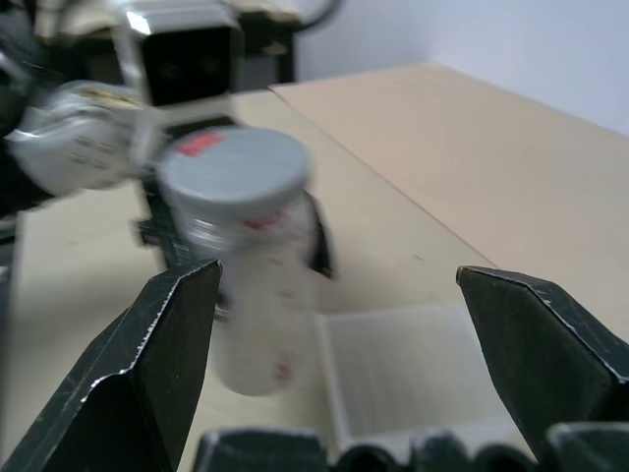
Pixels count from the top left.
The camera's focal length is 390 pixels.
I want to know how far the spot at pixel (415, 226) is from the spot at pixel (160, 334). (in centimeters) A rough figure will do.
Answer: roughly 38 cm
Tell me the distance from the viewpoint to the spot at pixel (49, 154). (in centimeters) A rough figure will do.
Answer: roughly 23 cm
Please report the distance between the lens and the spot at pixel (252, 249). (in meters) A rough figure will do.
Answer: roughly 0.13 m
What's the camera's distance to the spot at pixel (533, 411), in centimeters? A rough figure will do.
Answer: roughly 7 cm
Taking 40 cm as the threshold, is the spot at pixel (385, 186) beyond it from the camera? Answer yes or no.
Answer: yes
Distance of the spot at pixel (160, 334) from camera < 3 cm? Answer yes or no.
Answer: no
